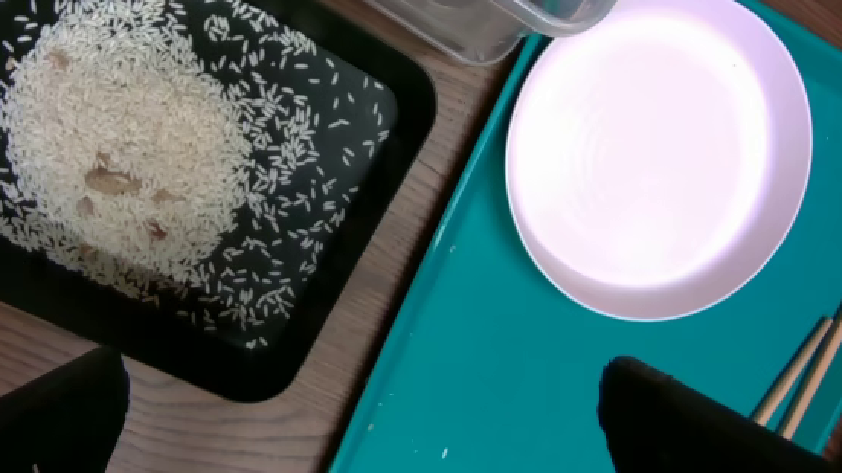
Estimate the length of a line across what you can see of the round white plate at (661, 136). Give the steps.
Physical span ≈ 18.5 cm
Opposite edges: (527, 245), (795, 66)
Span in pixels = √((795 − 527)² + (245 − 66)²) = 322 px
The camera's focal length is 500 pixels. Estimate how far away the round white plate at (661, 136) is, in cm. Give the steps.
Distance from the camera = focal length × physical span / span in pixels = 500 × 18.5 / 322 = 28.7 cm
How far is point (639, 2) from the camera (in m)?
0.263
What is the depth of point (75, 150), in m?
0.251
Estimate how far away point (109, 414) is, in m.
0.089
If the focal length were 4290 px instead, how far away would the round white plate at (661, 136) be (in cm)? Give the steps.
Distance from the camera = focal length × physical span / span in pixels = 4290 × 18.5 / 322 = 246.5 cm
